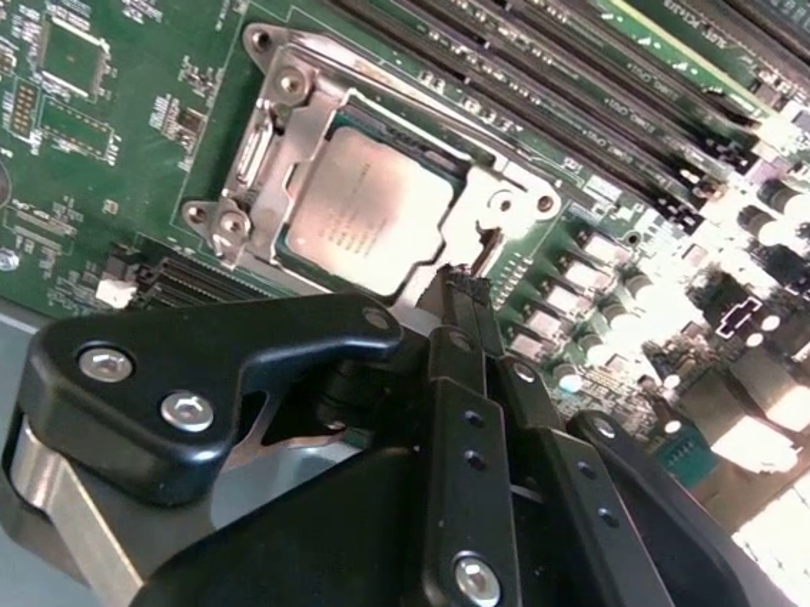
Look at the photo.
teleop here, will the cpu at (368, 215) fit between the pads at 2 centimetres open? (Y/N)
N
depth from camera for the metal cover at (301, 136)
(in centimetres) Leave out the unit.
15.9
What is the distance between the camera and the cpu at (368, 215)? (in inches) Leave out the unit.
6.7
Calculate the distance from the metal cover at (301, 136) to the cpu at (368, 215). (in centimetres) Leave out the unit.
2.9
